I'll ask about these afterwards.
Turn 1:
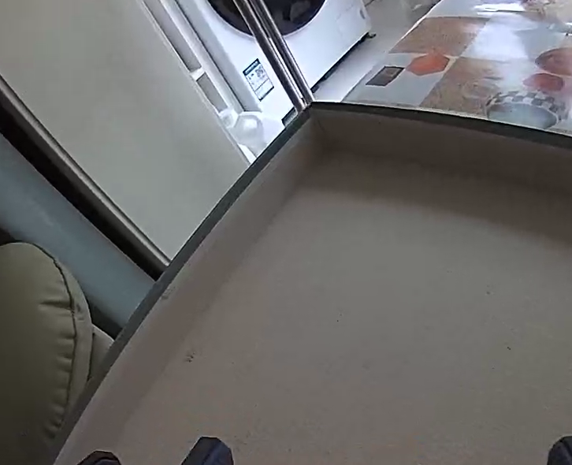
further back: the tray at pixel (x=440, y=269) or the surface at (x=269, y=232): surface at (x=269, y=232)
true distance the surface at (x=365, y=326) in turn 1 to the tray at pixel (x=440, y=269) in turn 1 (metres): 0.042
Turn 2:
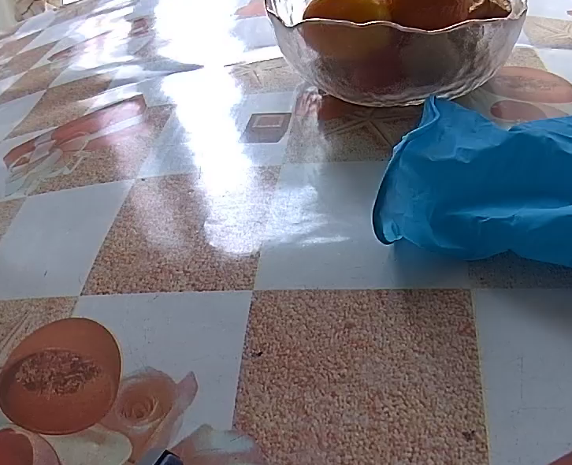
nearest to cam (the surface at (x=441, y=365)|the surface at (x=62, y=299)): surface at (x=441, y=365)
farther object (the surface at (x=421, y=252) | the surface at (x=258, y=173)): surface at (x=258, y=173)
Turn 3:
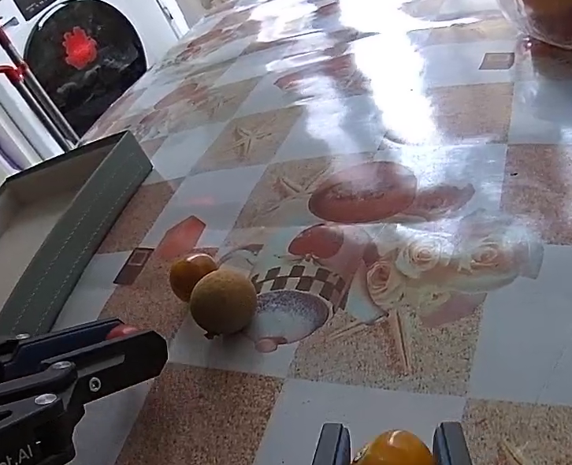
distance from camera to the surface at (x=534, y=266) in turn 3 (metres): 0.154
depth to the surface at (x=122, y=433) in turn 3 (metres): 0.184
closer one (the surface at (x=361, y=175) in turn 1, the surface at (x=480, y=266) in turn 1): surface at (x=480, y=266) in turn 1
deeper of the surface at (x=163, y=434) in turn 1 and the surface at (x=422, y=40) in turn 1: surface at (x=422, y=40) in turn 1
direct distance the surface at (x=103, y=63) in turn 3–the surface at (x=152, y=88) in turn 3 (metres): 1.129
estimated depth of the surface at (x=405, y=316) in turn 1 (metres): 0.198
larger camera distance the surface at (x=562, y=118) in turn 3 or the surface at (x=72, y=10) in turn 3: surface at (x=72, y=10) in turn 3
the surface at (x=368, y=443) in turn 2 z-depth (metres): 0.108
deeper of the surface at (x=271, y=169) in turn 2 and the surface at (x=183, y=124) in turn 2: surface at (x=183, y=124) in turn 2
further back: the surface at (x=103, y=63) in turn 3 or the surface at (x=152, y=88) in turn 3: surface at (x=103, y=63) in turn 3
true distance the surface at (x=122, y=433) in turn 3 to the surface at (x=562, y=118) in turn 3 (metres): 0.247
